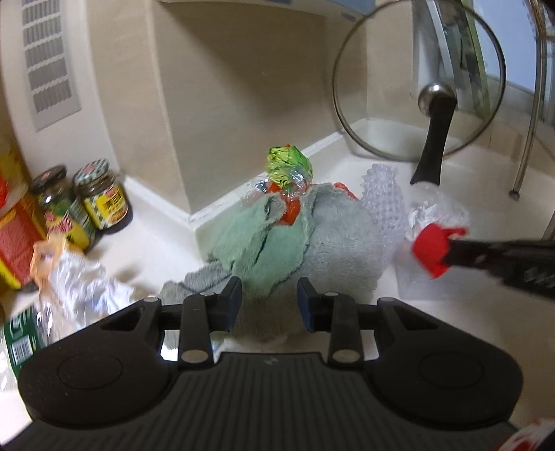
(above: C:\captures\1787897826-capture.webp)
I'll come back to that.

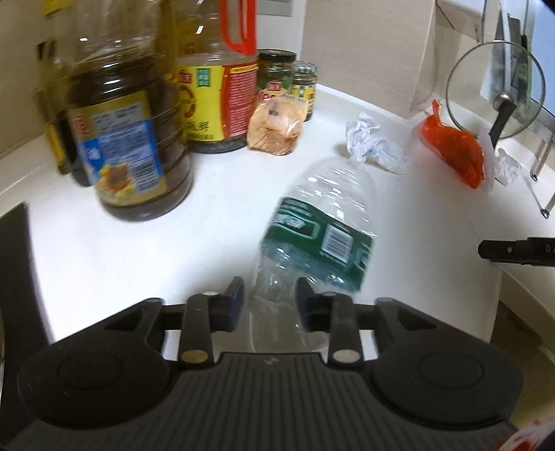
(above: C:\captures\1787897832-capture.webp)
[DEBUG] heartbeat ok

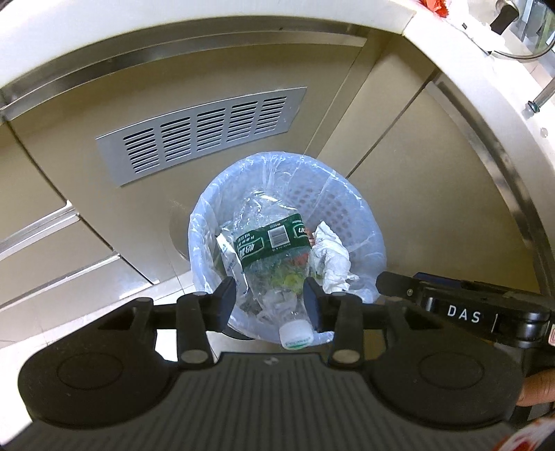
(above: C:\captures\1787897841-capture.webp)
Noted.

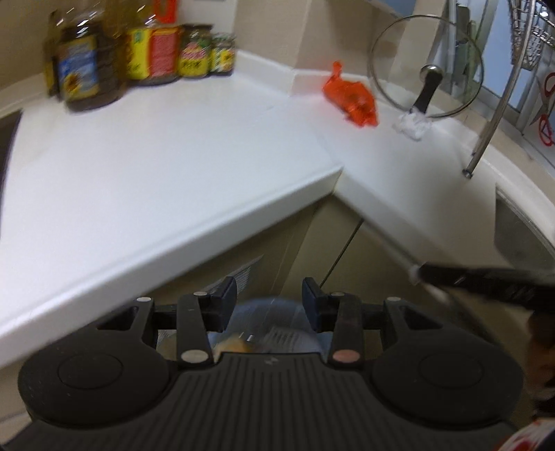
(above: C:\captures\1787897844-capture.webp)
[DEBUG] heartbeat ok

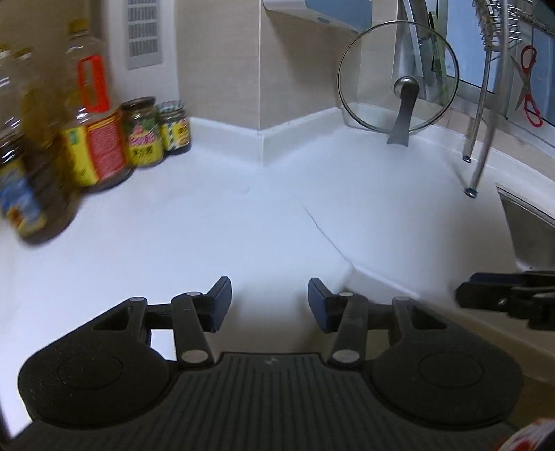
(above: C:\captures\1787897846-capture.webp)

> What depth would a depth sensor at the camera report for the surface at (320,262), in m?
About 0.261 m.
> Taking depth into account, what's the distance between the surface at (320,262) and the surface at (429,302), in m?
That's roughly 0.123 m.
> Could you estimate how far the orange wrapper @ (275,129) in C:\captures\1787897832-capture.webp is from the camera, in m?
That's 0.313 m.
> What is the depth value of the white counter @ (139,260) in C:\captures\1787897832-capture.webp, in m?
Around 0.205 m.
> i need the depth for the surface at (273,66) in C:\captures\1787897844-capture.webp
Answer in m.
That's 0.461 m.
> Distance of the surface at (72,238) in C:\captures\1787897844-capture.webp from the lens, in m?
It's roughly 0.167 m from the lens.
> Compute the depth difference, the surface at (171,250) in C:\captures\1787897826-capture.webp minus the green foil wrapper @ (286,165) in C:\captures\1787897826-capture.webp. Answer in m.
Something like 0.041 m.
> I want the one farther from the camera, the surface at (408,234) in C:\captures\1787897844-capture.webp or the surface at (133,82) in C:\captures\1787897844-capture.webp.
The surface at (133,82) in C:\captures\1787897844-capture.webp, I'd say.
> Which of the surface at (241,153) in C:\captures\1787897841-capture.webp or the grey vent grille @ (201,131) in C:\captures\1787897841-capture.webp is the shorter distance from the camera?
The grey vent grille @ (201,131) in C:\captures\1787897841-capture.webp is the nearer one.
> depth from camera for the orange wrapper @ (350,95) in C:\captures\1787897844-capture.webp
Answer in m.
0.445 m from the camera.
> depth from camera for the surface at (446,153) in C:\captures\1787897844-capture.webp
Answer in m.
Estimated at 0.493 m.
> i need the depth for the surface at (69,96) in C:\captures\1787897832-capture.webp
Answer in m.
Close to 0.143 m.
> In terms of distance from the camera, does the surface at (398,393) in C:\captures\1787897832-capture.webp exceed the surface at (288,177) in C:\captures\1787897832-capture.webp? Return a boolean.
False
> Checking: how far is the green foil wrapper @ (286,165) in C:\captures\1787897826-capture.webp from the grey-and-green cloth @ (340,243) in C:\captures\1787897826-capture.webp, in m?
Close to 0.102 m.
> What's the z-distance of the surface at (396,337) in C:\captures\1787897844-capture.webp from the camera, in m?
It's about 0.066 m away.
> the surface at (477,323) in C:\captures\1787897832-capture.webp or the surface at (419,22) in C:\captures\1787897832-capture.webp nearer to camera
The surface at (477,323) in C:\captures\1787897832-capture.webp, by the look of it.
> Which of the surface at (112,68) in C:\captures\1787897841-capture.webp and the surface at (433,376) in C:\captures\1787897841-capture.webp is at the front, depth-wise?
The surface at (433,376) in C:\captures\1787897841-capture.webp is closest.
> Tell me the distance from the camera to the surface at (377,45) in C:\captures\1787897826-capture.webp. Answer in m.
That's 0.422 m.
